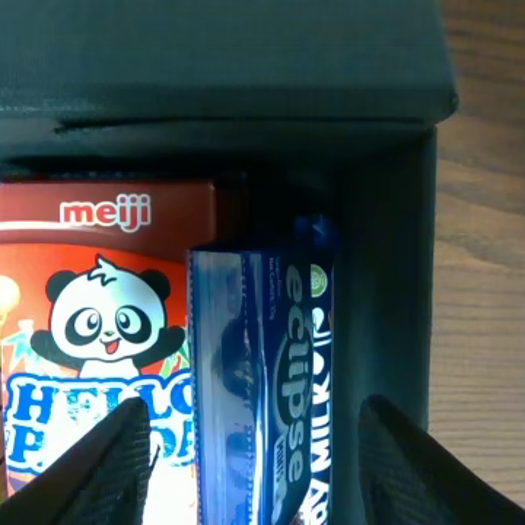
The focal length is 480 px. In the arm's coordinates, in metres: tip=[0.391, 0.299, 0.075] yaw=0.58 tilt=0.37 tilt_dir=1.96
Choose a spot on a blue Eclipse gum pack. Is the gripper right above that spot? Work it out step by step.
Blue Eclipse gum pack: pixel (250, 328)
Spot straight below the gripper: (242, 403)
Gap right in the picture: about 0.001 m
Gap up in the picture: about 0.018 m
Picture right, in the arm's axes = (cos(yaw), sin(yaw)) = (cos(0.58), sin(0.58)) = (0.836, 0.548)
Picture up, in the arm's axes = (-sin(yaw), cos(yaw)) = (-0.548, 0.836)
Move = gap right * picture right + gap up * picture up = 0.001 * (0.836, 0.548) + 0.018 * (-0.548, 0.836) = (-0.009, 0.016) m
New position = tip + move = (0.391, 0.299) + (-0.009, 0.016) = (0.382, 0.315) m
Distance to move = sqrt((-0.009)^2 + 0.016^2) = 0.018 m
Lined up (within 0.02 m)? 0.018 < 0.02, so yes
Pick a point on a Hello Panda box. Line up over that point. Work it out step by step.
Hello Panda box: pixel (95, 238)
Spot straight below the gripper: (242, 403)
Gap right in the picture: about -0.038 m
Gap up in the picture: about 0.039 m
Picture right, in the arm's axes = (cos(yaw), sin(yaw)) = (cos(0.58), sin(0.58)) = (0.836, 0.548)
Picture up, in the arm's axes = (-sin(yaw), cos(yaw)) = (-0.548, 0.836)
Move = gap right * picture right + gap up * picture up = -0.038 * (0.836, 0.548) + 0.039 * (-0.548, 0.836) = (-0.053, 0.012) m
New position = tip + move = (0.391, 0.299) + (-0.053, 0.012) = (0.338, 0.311) m
Distance to move = sqrt((-0.053)^2 + 0.012^2) = 0.054 m
Lined up before the move (within 0.02 m)? 0.054 >= 0.02, so no
